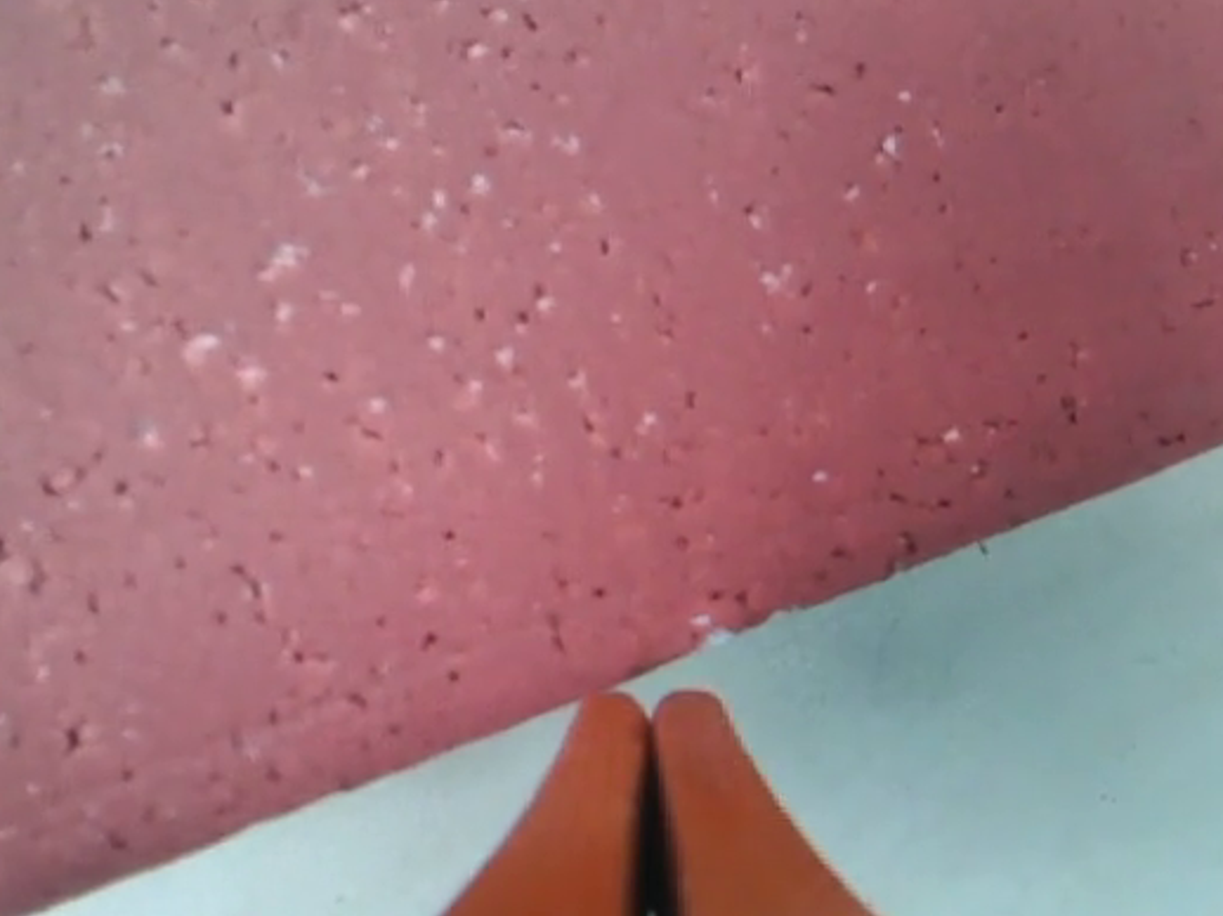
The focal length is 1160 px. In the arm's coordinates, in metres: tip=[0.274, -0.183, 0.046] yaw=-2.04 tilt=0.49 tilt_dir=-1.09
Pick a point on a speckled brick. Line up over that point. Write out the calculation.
Speckled brick: pixel (395, 350)
Where the gripper would land: (533, 699)
Gap right in the image ≈ -0.026 m
Gap up in the image ≈ 0.044 m
Image right, in the arm's axes = (cos(yaw), sin(yaw)) = (cos(-2.04), sin(-2.04)) = (-0.452, -0.892)
Image up, in the arm's axes = (-sin(yaw), cos(yaw)) = (0.892, -0.452)
Move = gap right × image right + gap up × image up = -0.026 × (-0.452, -0.892) + 0.044 × (0.892, -0.452) = (0.051, 0.003) m
Target = tip + move = (0.274, -0.183) + (0.051, 0.003) = (0.325, -0.180) m
Length of the move = √(0.051² + 0.003²) = 0.051 m
Lined up to begin with (within 0.02 m)? 0.051 ≥ 0.02, so no
